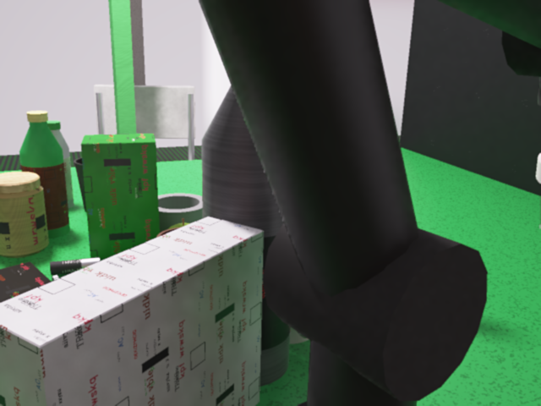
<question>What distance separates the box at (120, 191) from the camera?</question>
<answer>About 76.3 cm</answer>
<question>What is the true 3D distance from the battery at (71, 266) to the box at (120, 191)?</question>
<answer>About 12.3 cm</answer>
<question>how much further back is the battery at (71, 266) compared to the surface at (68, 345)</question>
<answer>About 44.2 cm</answer>
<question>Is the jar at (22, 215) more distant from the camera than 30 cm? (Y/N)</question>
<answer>Y</answer>
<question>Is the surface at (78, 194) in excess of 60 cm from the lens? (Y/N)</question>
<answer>Y</answer>
